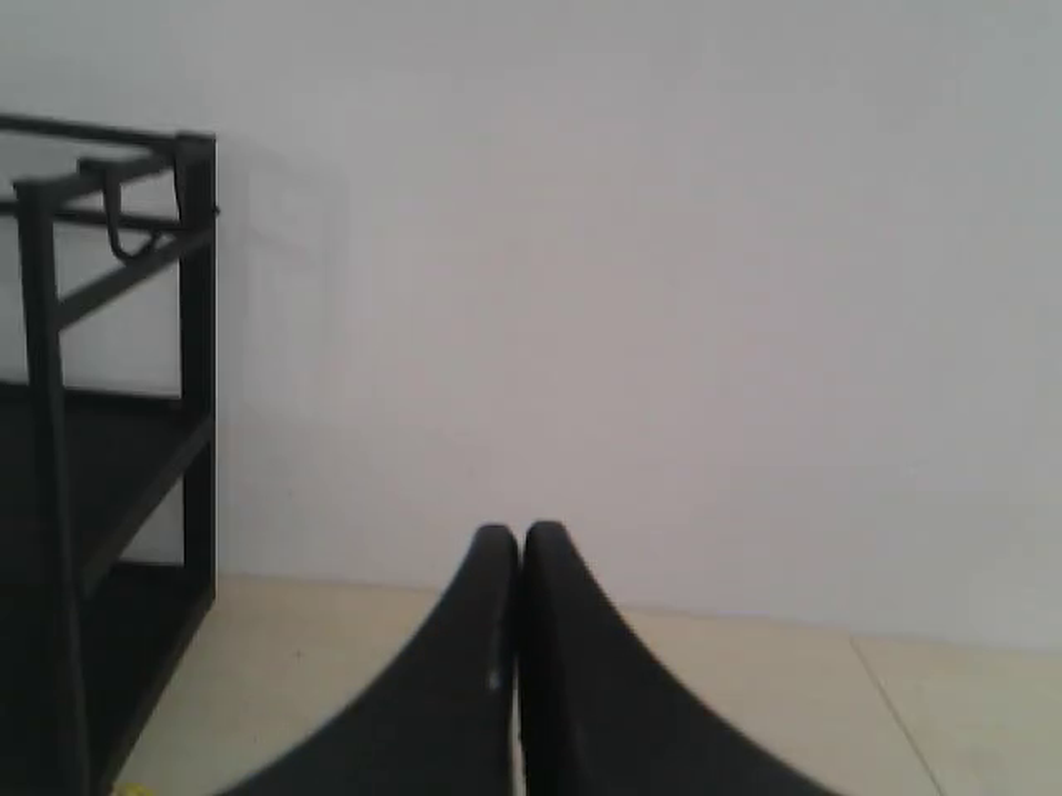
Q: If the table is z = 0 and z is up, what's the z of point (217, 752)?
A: 0.0 cm
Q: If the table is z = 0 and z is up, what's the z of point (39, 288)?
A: 33.3 cm
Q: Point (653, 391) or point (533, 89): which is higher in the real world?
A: point (533, 89)
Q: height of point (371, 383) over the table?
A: 19.7 cm
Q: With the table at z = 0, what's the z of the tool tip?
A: 38.7 cm
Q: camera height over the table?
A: 46.0 cm
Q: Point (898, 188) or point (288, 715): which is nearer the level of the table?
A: point (288, 715)
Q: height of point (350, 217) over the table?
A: 32.7 cm
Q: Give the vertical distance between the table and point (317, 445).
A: 13.7 cm
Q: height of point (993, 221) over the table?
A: 37.7 cm
